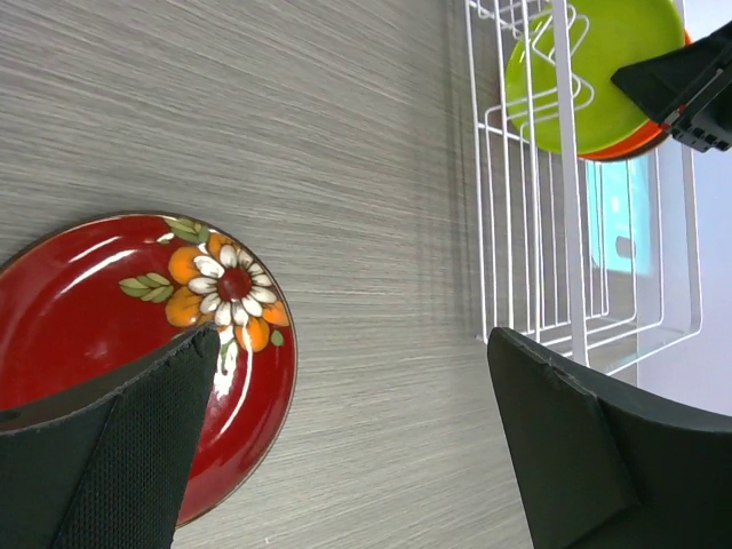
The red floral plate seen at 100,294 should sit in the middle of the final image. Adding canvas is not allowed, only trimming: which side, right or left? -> right
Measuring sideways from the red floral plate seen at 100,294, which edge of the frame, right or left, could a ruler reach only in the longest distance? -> right
